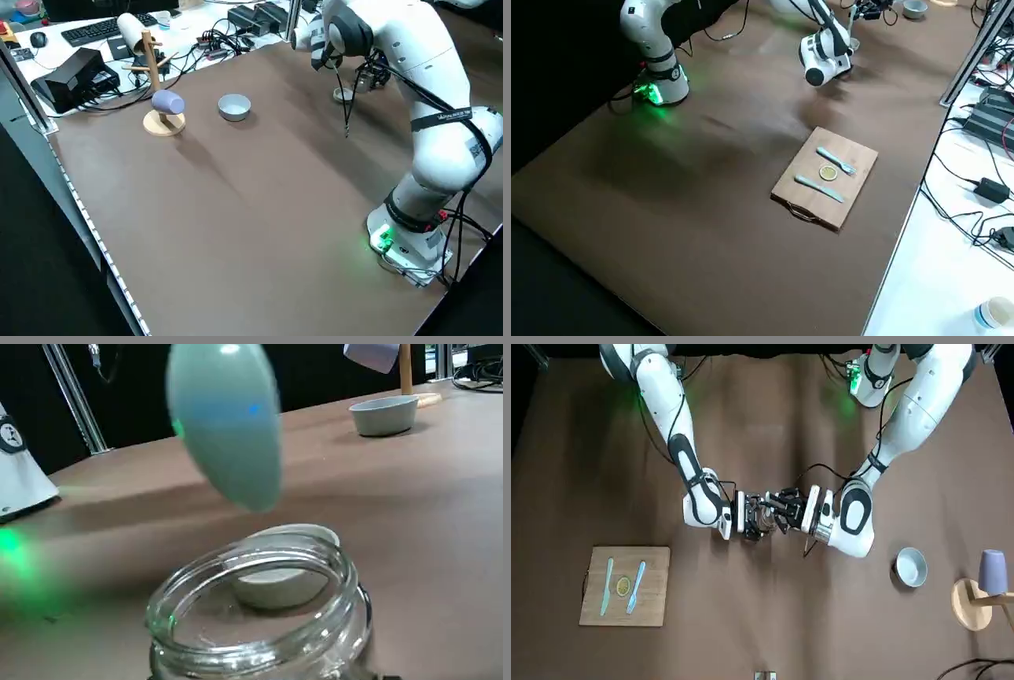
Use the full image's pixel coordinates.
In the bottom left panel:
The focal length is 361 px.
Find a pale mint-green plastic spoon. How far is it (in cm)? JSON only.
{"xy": [225, 417], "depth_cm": 18.5}
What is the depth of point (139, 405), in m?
1.163
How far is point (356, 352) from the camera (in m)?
0.756
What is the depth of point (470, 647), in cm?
17.2
